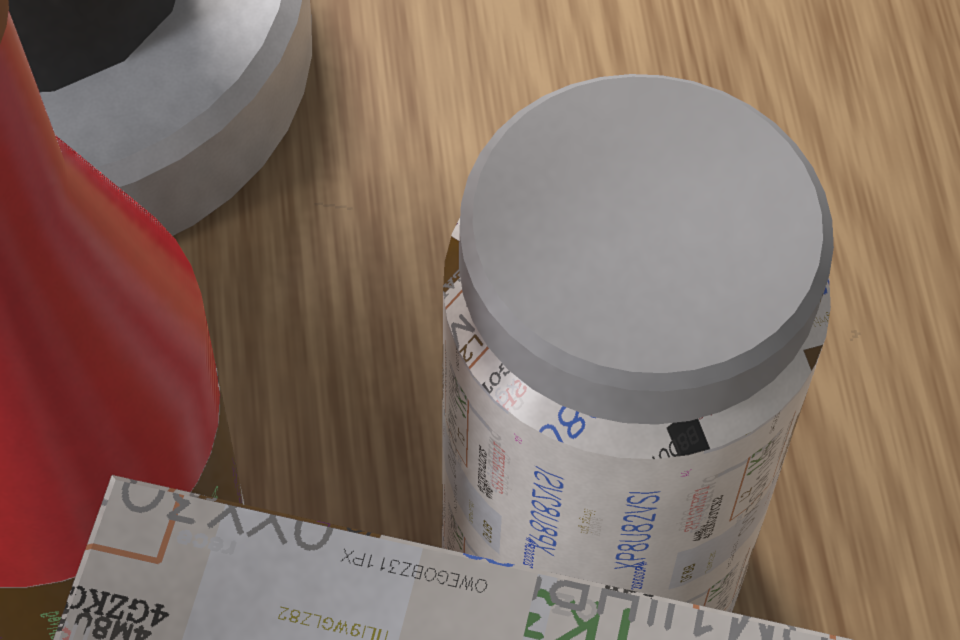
Q1. how far is it the jar seen at (630,335) to the surface at (101,416)
A) 80 millimeters
B) 112 millimeters
A1. A

Q2. how far away is the surface at (724,10) from the camera in this shot
A) 506 millimeters
B) 757 millimeters
A2. A

Q3. Roughly how far is the surface at (744,94) from the surface at (553,469) in the actual scene?
A) 321 millimeters
B) 191 millimeters
C) 901 millimeters
D) 538 millimeters
A3. B

Q4. Need the farther of the jar seen at (630,335) and the surface at (744,94) from the camera.
A) the jar seen at (630,335)
B) the surface at (744,94)
A4. B

Q5. From where the camera stands, is the surface at (553,469) or the surface at (47,234) closer?
A) the surface at (553,469)
B) the surface at (47,234)
A5. B

Q6. Which one's further back, the surface at (446,216) or the surface at (101,416)?
A) the surface at (101,416)
B) the surface at (446,216)
A6. B

